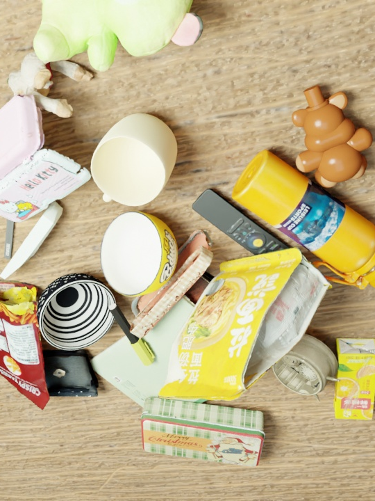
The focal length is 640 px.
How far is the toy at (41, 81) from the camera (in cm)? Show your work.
Endpoints: (8, 76), (72, 108)
True size ≈ 9.1 cm
Apparent size = sqrt((72 - 8)^2 + (108 - 76)^2) = 72 px
Depth = focal length * true size / apparent size = 640 * 9.1 / 72 = 80.9 cm
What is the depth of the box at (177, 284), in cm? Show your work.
Endpoints: (209, 240), (131, 332)
True size ≈ 17.5 cm
Apparent size = sqrt((209 - 131)^2 + (332 - 240)^2) = 121 px
Depth = focal length * true size / apparent size = 640 * 17.5 / 121 = 92.6 cm
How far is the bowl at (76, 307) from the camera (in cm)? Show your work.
Endpoints: (37, 305), (116, 305)
True size ≈ 12.0 cm
Apparent size = 116 - 37 = 79 px
Depth = focal length * true size / apparent size = 640 * 12.0 / 79 = 97.2 cm
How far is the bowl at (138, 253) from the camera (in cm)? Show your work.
Endpoints: (138, 211), (138, 296)
True size ≈ 11.9 cm
Apparent size = 296 - 211 = 85 px
Depth = focal length * true size / apparent size = 640 * 11.9 / 85 = 89.6 cm
